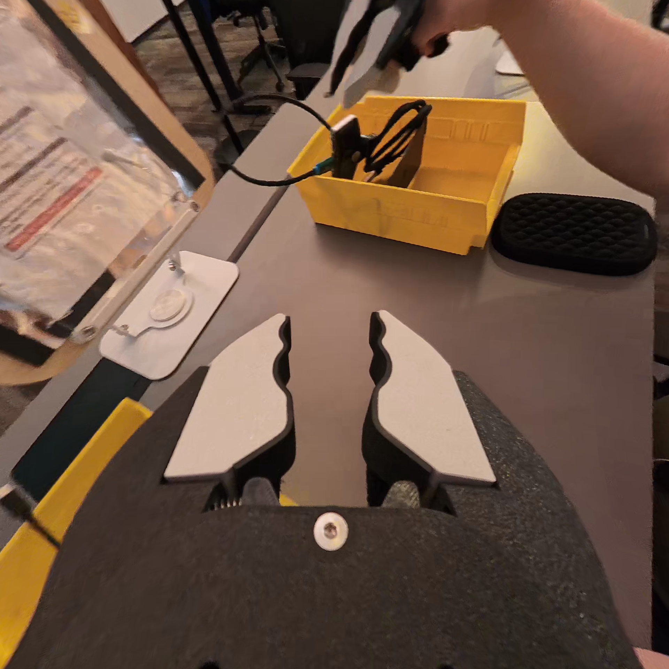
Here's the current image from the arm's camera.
| camera range to the spot at (x=602, y=425) | 29.0cm. |
| est. distance the yellow bin near (x=398, y=213) to the spot at (x=28, y=382) | 45.9cm. |
| farther from lens, the spot at (x=570, y=135) or the spot at (x=197, y=285) | The spot at (x=197, y=285). |
| 3D distance between the spot at (x=15, y=285) and the grey switch near (x=345, y=145) | 40.5cm. |
| deeper of the spot at (x=308, y=413) and the spot at (x=172, y=104) | The spot at (x=172, y=104). |
